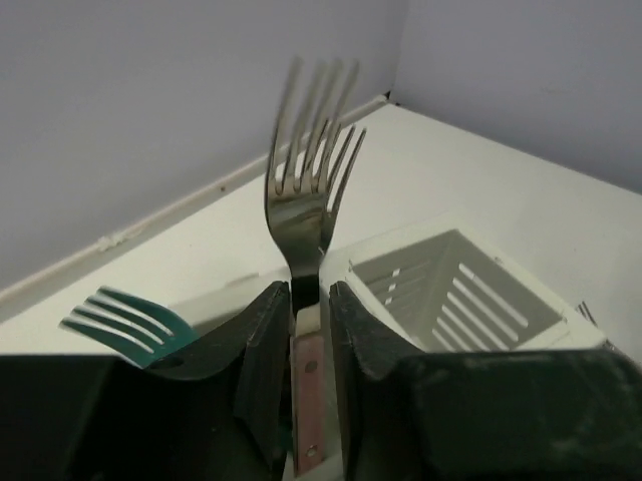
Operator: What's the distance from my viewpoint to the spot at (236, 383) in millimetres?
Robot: 72 mm
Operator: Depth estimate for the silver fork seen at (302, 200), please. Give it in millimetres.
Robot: 177 mm
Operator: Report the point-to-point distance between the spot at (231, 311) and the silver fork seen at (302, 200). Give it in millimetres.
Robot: 58 mm
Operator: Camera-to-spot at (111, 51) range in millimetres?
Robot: 318 mm
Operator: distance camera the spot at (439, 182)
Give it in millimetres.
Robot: 502 mm
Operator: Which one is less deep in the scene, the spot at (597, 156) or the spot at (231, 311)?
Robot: the spot at (231, 311)
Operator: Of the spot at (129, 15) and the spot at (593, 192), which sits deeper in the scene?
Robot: the spot at (593, 192)
